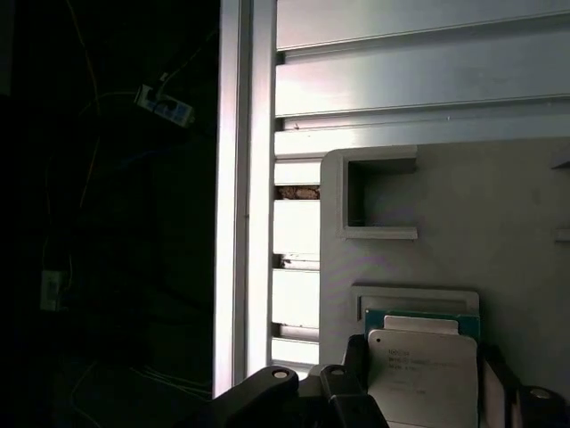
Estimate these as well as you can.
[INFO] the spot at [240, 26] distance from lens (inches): 8
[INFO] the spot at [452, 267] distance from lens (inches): 6
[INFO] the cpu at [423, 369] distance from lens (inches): 6
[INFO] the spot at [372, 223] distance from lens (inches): 7
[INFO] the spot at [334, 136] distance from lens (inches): 8
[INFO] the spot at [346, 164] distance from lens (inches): 6
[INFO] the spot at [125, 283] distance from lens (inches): 52
